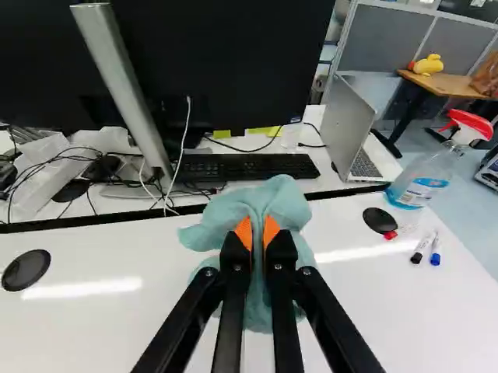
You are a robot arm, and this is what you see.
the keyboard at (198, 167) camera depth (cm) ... 54.8
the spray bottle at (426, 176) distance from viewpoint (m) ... 0.455
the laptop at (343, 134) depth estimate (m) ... 0.573
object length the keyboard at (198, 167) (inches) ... 16.3
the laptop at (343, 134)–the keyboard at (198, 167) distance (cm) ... 45.3
